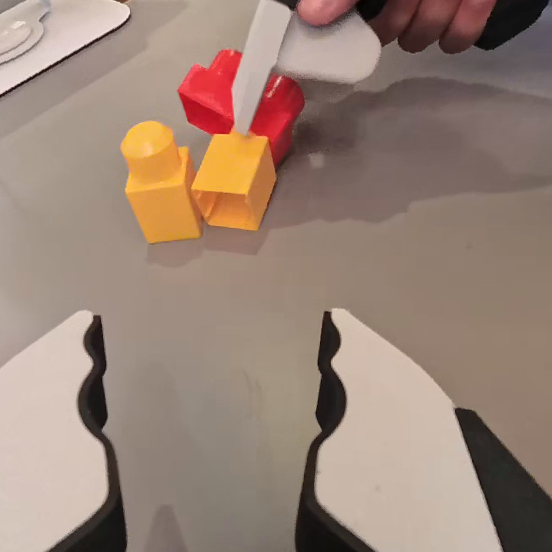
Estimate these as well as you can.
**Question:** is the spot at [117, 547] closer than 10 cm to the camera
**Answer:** yes

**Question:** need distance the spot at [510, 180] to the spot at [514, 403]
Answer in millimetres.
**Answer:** 129 mm

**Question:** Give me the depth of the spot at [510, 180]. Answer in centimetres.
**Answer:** 27.0 cm

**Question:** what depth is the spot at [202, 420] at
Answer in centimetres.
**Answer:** 19.4 cm

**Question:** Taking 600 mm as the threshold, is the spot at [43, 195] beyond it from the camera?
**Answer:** no

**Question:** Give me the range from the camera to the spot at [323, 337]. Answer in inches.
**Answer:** 4.8 in

